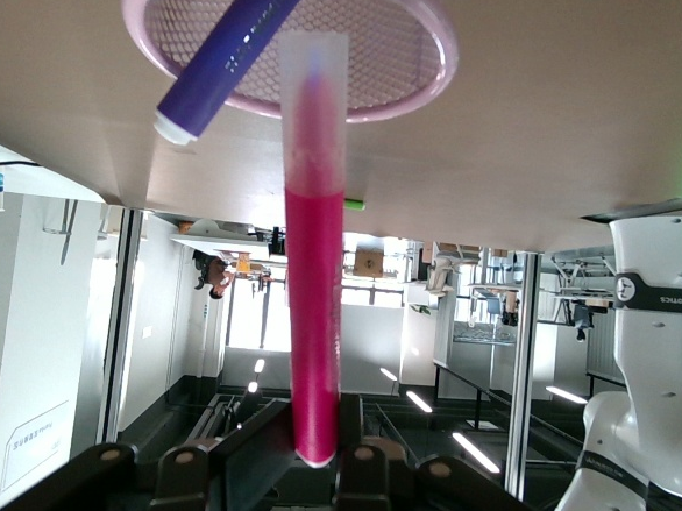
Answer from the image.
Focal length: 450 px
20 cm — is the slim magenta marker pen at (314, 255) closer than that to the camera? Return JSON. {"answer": true}
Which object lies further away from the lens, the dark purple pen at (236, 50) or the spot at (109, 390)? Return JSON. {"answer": "spot at (109, 390)"}
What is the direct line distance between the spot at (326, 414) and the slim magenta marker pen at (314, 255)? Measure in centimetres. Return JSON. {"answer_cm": 5.1}
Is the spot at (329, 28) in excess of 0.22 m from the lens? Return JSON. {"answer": false}
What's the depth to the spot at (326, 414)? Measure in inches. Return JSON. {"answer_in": 5.1}
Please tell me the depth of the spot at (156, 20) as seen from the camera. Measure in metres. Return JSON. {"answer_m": 0.135}
